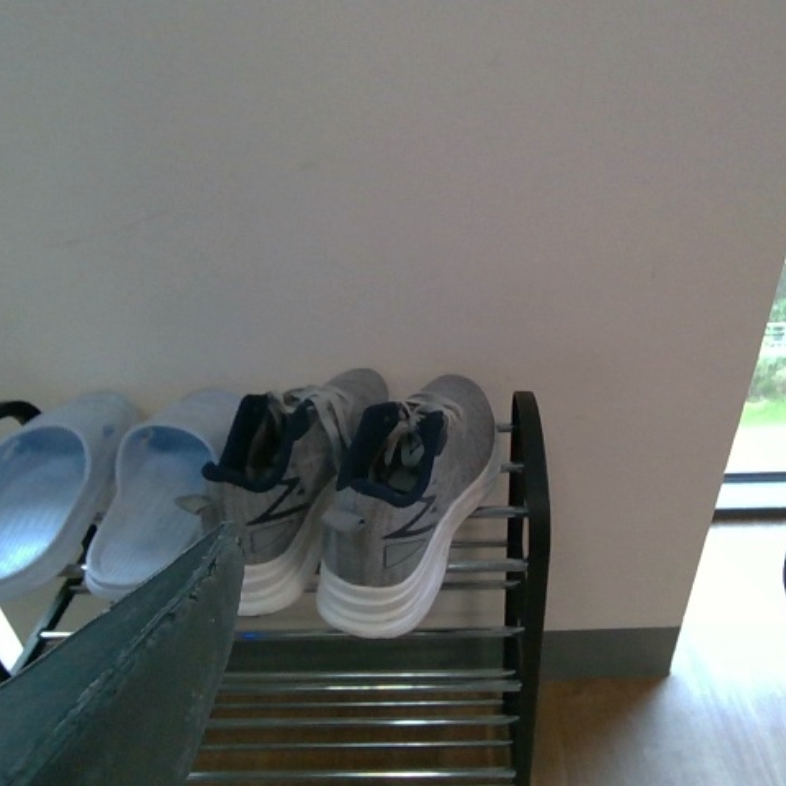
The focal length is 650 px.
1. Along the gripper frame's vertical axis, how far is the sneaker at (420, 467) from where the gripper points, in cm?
20.7cm down
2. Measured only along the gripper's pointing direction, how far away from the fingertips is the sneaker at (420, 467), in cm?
approx. 30.7cm
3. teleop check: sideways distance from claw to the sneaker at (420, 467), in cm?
3.9cm left
